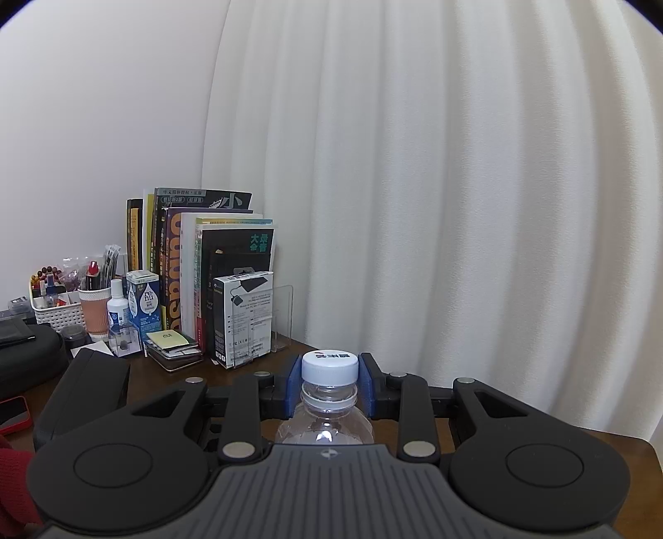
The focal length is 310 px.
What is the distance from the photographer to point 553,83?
307 millimetres

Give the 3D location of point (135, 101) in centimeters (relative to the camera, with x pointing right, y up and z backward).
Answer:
(-51.9, 48.8, -59.8)

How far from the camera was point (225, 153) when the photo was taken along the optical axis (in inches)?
29.12

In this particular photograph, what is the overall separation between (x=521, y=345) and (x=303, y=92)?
0.635m

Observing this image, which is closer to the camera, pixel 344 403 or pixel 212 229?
pixel 344 403

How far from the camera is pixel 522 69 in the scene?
335mm

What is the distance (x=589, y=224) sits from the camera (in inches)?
13.07

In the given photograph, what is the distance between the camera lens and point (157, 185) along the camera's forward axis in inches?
28.18

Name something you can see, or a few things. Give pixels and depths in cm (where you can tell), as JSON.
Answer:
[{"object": "black case", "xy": [25, 357]}, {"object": "white cap", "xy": [330, 365], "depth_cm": 12.7}, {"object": "pen basket", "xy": [54, 303]}]

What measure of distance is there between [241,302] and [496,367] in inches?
16.79

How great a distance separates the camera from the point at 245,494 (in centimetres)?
4.4

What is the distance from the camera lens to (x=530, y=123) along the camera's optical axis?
35.3 cm

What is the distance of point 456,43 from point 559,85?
0.190 meters

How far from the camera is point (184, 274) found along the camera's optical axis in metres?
0.513

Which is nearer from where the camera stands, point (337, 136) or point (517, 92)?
point (517, 92)

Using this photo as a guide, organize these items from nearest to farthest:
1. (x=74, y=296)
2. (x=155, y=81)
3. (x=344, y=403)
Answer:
(x=344, y=403)
(x=74, y=296)
(x=155, y=81)

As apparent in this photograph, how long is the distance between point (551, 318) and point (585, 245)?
123mm

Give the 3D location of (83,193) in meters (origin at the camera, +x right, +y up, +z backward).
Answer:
(-0.605, 0.224, -0.559)
